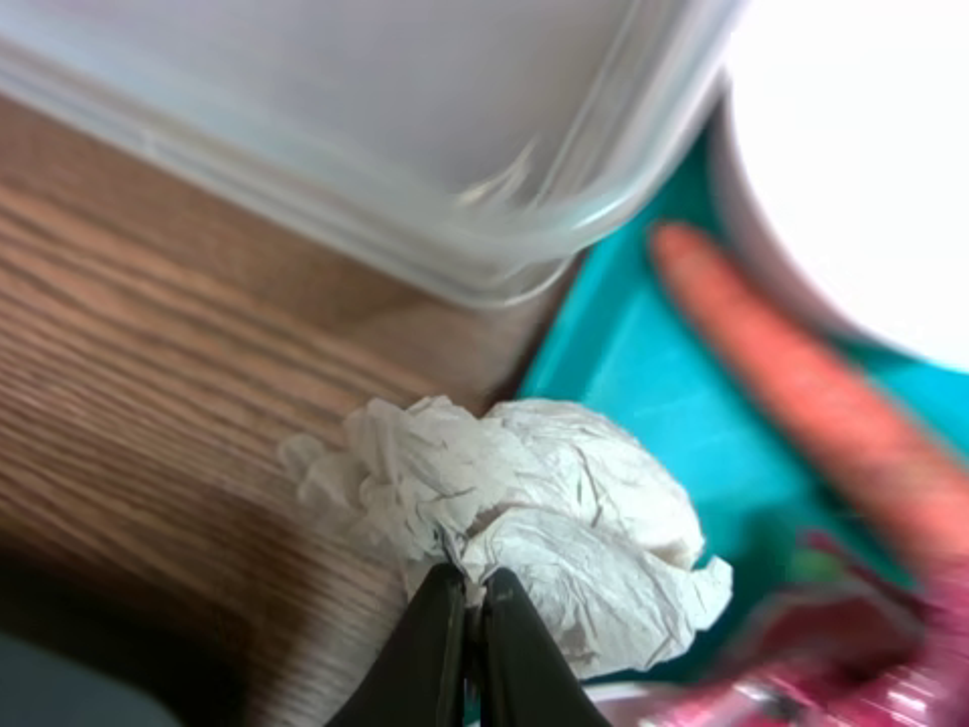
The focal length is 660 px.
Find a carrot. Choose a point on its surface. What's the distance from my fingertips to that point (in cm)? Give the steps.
Where the fingertips would meet: at (467, 597), depth ≈ 9.5 cm
Carrot: at (923, 497), depth ≈ 14.9 cm
Forward = object depth - fingertip depth = 14.9 - 9.5 = 5.4 cm
Right of the fingertips ≈ 10.4 cm
Down from the fingertips ≈ -0.3 cm
Straight-line distance = √(forward² + right² + down²) = √(5.4² + 10.4² + (-0.3)²) = 11.7 cm
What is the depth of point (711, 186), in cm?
17.0
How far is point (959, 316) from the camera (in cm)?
13.0
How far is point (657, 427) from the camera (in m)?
0.173
